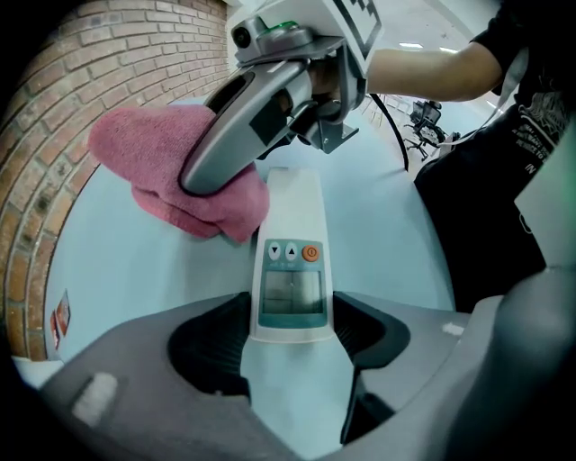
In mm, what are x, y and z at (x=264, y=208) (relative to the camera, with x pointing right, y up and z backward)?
(-24, 15, -116)

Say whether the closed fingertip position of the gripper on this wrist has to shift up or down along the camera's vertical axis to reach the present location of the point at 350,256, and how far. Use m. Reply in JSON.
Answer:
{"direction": "up", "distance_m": 0.025}

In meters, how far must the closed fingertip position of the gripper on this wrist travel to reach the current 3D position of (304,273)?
0.028

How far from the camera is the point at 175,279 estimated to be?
0.301ft

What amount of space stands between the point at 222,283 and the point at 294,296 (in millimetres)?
59

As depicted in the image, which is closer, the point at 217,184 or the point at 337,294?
the point at 337,294

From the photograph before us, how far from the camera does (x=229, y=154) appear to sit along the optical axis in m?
0.088

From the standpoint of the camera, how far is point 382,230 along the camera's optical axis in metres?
0.138

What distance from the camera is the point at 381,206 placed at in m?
0.155

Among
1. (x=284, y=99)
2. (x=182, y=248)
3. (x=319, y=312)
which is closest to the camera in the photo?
(x=319, y=312)

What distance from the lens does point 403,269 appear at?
4.66 inches

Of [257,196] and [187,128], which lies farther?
[257,196]

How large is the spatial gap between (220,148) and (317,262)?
10.5 cm

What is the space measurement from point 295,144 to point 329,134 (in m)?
0.079

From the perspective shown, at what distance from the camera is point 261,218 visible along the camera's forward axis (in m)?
0.108

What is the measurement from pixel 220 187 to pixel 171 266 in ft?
0.279

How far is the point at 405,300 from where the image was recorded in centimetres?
10.3

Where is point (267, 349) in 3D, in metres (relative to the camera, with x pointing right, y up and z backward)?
(-0.017, -0.089, -0.077)

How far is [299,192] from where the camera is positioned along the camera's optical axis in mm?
126

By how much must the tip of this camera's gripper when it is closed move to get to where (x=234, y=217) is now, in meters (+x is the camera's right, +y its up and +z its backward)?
(-0.058, 0.061, -0.004)

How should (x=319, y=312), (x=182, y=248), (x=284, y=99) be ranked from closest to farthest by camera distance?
(x=319, y=312)
(x=284, y=99)
(x=182, y=248)

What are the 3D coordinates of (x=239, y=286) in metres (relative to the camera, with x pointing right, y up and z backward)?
(-0.041, -0.048, -0.098)

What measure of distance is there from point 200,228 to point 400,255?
0.209m

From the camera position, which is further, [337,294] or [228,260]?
[228,260]

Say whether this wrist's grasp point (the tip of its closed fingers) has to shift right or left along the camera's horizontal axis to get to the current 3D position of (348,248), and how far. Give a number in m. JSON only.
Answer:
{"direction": "right", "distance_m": 0.047}

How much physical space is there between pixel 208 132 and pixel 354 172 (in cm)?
18.2

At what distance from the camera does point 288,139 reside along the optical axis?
0.475 ft
